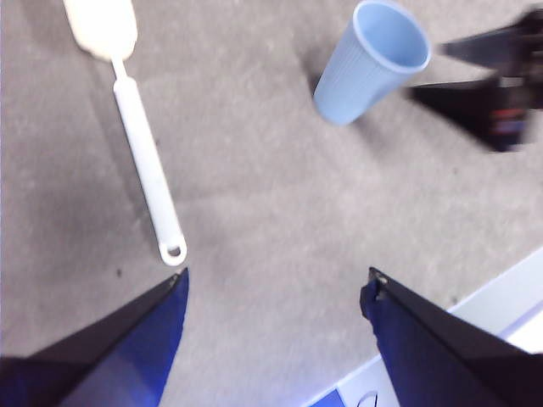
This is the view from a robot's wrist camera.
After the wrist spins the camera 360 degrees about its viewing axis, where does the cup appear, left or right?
right
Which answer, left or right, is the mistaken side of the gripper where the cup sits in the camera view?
left
